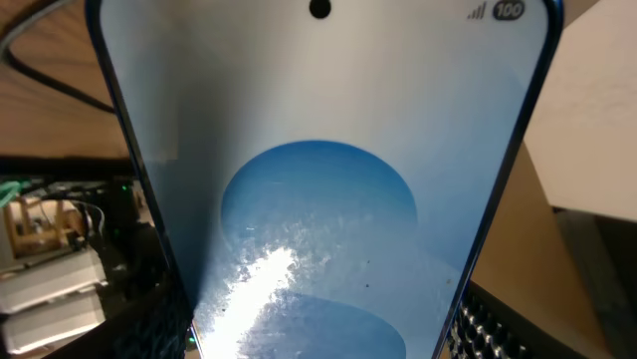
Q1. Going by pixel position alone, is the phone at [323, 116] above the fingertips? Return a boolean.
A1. true

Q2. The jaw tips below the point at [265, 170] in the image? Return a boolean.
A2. true

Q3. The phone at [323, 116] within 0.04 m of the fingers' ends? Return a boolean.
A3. false

